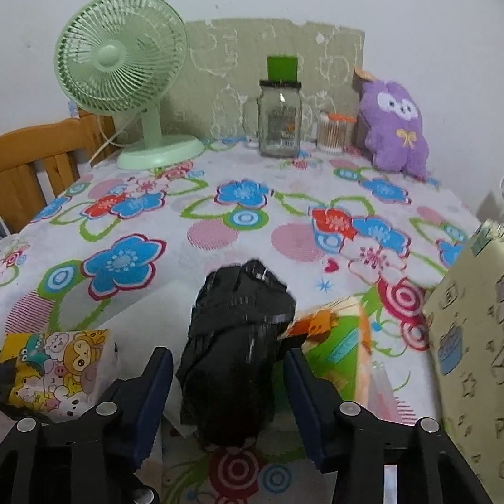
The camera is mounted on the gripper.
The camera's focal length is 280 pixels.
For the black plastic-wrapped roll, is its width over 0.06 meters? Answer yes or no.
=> no
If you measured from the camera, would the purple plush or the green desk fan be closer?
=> the green desk fan
